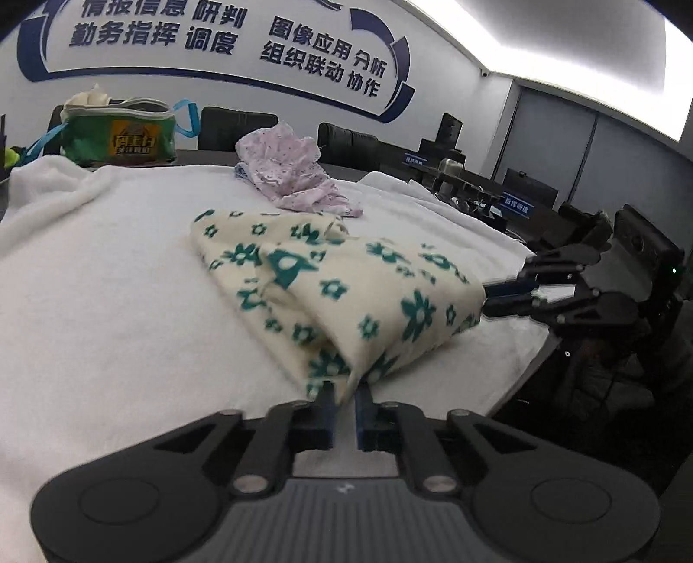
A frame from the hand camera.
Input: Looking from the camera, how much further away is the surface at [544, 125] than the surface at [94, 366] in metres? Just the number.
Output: 3.1
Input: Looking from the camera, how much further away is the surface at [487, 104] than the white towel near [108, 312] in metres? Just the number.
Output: 3.4
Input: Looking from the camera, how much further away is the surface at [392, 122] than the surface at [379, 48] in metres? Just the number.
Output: 0.7
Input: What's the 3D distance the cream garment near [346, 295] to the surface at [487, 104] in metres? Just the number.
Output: 4.9
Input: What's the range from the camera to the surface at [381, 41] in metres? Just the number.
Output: 2.5
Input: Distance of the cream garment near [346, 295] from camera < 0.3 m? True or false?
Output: true
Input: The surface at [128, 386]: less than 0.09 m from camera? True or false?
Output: false
